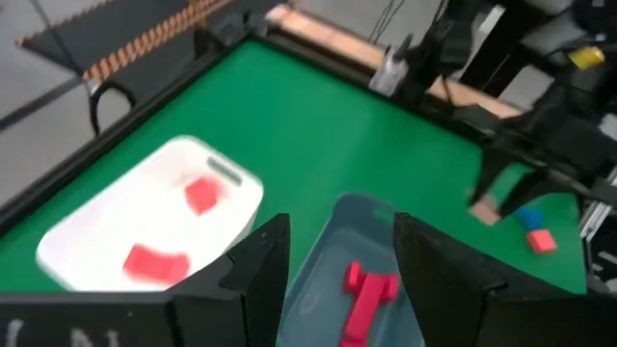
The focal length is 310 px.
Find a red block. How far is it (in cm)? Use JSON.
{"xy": [541, 240], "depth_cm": 47.7}
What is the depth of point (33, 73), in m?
1.603
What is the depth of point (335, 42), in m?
0.707
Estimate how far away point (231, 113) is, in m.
0.536
